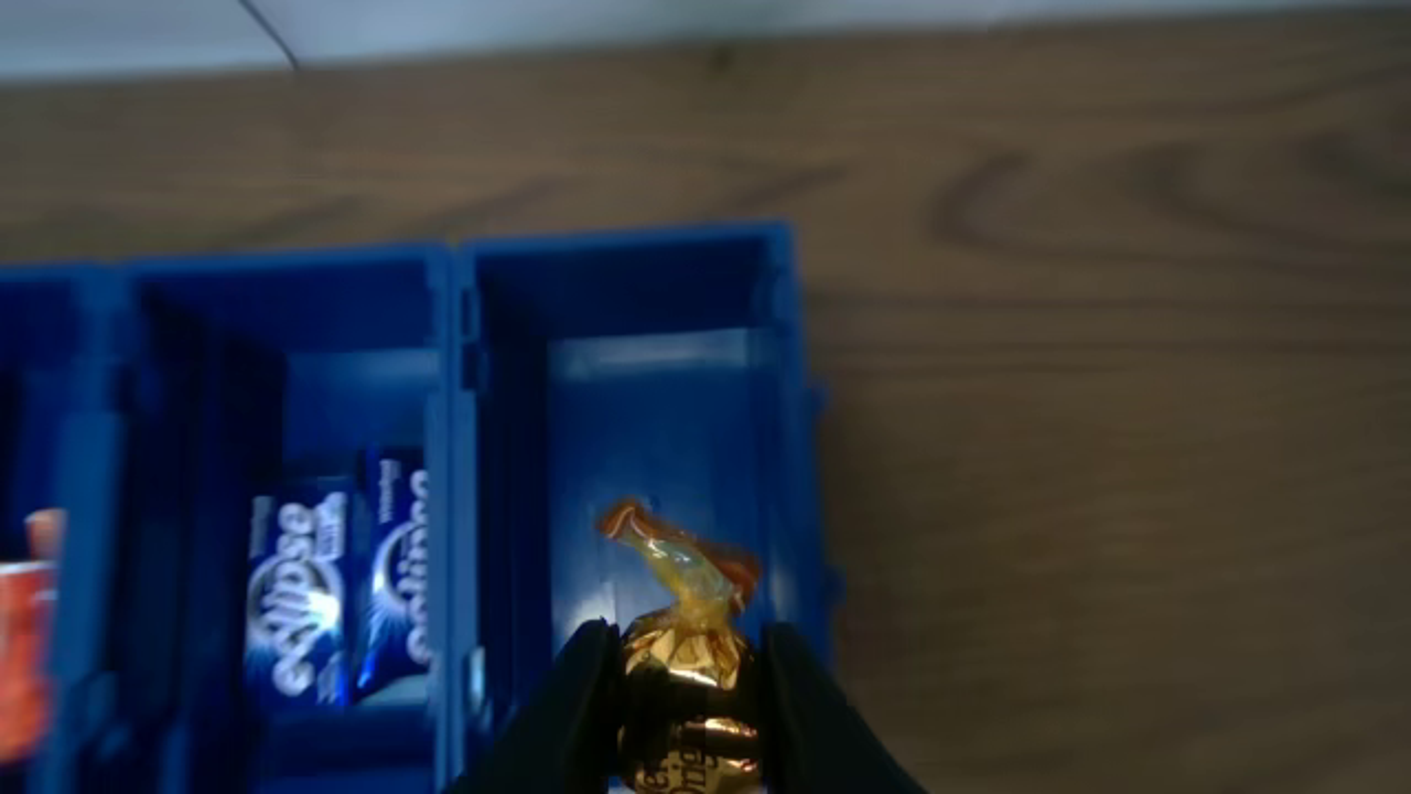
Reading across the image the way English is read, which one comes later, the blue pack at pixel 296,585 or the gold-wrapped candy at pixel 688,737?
the gold-wrapped candy
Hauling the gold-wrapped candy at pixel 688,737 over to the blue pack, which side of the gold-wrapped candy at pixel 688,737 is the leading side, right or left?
left
